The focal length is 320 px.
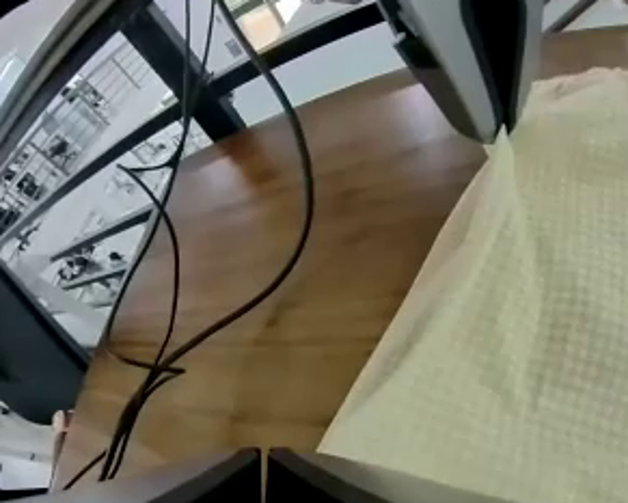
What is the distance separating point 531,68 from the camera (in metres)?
0.17

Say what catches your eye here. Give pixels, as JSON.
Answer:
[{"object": "pants", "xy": [622, 335]}]

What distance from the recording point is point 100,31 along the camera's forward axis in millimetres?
400

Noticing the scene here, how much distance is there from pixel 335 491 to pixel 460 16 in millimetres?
189

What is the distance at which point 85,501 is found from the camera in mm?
51

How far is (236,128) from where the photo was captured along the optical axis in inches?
21.18

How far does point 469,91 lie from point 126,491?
0.687ft

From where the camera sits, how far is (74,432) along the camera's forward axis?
24.6 cm

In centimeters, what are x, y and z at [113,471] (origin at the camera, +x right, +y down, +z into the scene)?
(-16.4, 18.3, 20.2)

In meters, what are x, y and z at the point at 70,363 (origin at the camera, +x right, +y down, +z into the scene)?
(-0.368, 0.165, 0.391)

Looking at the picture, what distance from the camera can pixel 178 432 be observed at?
0.21m

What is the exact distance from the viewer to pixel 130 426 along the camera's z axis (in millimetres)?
226

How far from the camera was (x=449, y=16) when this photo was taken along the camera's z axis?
12.9 centimetres
